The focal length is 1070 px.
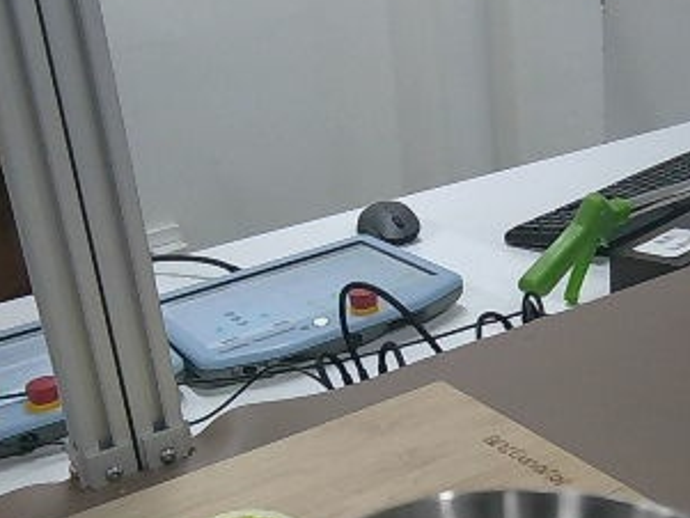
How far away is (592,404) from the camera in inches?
26.02

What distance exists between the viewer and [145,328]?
0.623 meters

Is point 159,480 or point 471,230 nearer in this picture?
point 159,480

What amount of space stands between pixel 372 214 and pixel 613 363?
0.704 metres

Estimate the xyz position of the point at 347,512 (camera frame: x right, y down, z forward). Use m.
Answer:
(0.001, 0.131, 0.545)

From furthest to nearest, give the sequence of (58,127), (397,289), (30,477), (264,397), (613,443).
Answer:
(397,289), (264,397), (30,477), (613,443), (58,127)

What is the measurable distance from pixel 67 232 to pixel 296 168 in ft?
7.636

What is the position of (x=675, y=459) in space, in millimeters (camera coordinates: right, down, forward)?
(188, 114, 588)

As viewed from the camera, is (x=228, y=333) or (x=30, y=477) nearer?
(x=30, y=477)

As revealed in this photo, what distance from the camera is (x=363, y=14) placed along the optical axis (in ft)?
9.547

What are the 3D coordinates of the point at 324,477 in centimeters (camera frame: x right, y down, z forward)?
(-1.2, 12.1, 58.5)

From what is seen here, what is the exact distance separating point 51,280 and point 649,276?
0.611 m

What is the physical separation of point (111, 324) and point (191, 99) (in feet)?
7.095

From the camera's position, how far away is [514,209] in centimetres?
144.0

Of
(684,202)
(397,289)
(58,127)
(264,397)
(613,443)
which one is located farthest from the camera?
(684,202)

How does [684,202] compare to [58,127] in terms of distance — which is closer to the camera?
[58,127]

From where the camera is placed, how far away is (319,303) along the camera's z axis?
3.617 feet

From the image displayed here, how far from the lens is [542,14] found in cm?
256.4

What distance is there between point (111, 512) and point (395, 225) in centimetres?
82.1

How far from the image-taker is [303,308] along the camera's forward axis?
3.589ft

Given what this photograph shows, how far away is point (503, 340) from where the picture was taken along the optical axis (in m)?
0.774

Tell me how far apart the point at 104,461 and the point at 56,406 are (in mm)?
322

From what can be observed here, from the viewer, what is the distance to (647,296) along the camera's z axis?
81.9 centimetres
